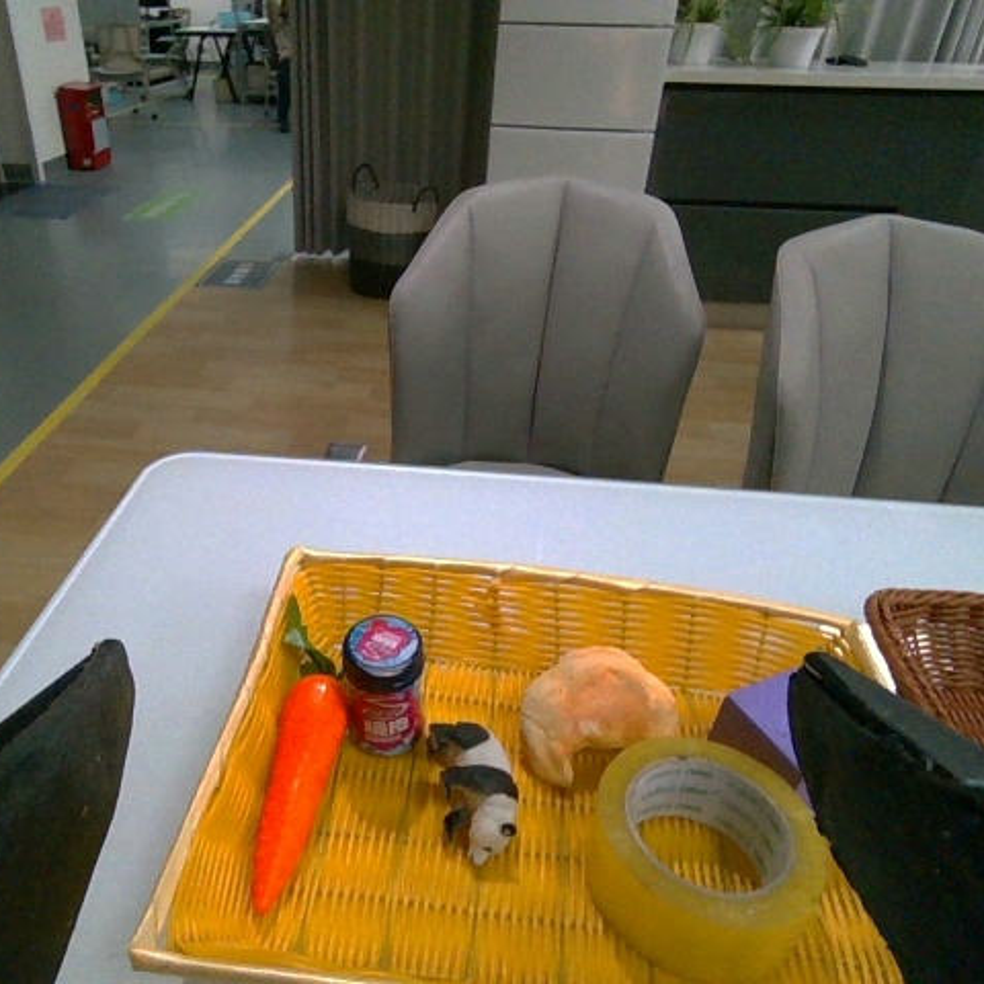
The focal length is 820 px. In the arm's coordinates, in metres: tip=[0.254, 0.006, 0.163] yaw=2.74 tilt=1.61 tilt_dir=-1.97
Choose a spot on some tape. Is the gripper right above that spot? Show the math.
Tape: pixel (695, 931)
Where the gripper would land: below the picture
Gap right in the picture ≈ 0.145 m
Gap up in the picture ≈ 0.155 m
Picture right, in the arm's axes = (cos(yaw), sin(yaw)) = (cos(2.74), sin(2.74)) = (-0.920, 0.391)
Picture up, in the arm's axes = (-sin(yaw), cos(yaw)) = (-0.391, -0.920)
Move = gap right * picture right + gap up * picture up = 0.145 * (-0.920, 0.391) + 0.155 * (-0.391, -0.920) = (-0.194, -0.086) m
New position = tip + move = (0.254, 0.006) + (-0.194, -0.086) = (0.060, -0.080) m
Length of the move = sqrt((-0.194)^2 + (-0.086)^2) = 0.212 m
Lined up (within 0.02 m)? 0.212 >= 0.02, so no
